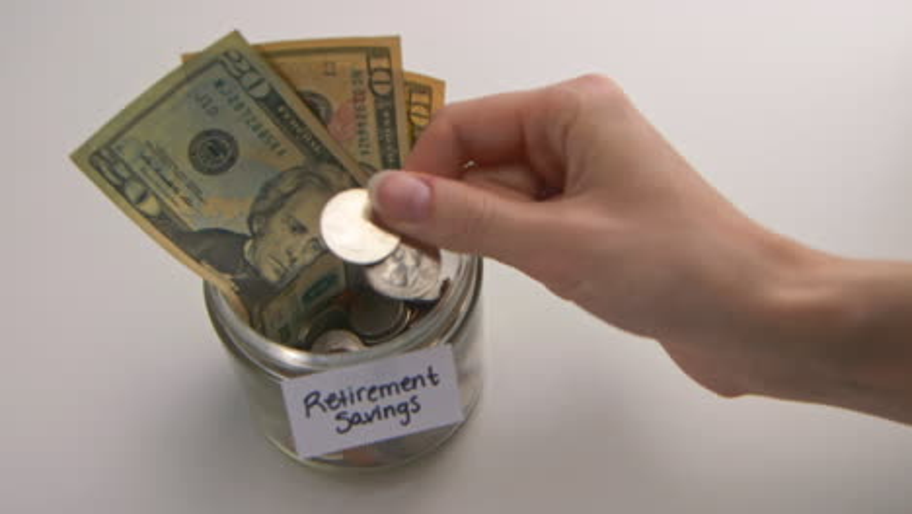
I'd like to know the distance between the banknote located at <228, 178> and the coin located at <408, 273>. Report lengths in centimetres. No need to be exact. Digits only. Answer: 7
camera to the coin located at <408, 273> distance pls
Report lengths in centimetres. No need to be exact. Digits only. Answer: 41
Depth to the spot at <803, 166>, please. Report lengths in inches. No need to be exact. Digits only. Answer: 20
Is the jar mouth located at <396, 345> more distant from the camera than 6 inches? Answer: Yes
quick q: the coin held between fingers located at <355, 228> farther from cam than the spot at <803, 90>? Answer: No
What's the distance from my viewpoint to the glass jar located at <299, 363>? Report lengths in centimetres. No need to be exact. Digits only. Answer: 38
